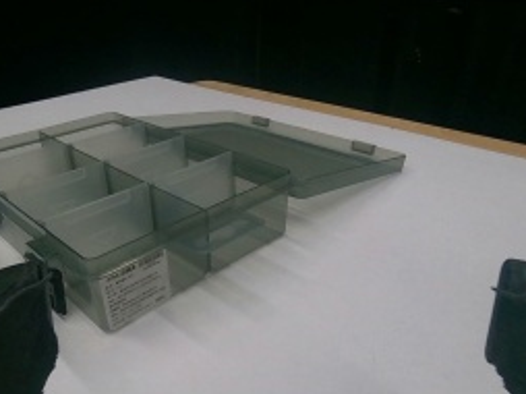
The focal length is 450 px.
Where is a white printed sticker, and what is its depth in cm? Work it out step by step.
Position in the image: (133, 285)
Edges: (104, 304), (167, 273)
Span in pixels = sqrt((167 - 104)**2 + (304 - 273)**2) = 70 px
Real span ~ 3.3 cm
Distance from the camera = focal length * real span / span in pixels = 450 * 3.3 / 70 = 21.2 cm
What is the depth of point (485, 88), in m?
1.354
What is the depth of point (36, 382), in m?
0.079
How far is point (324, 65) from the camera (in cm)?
139.4
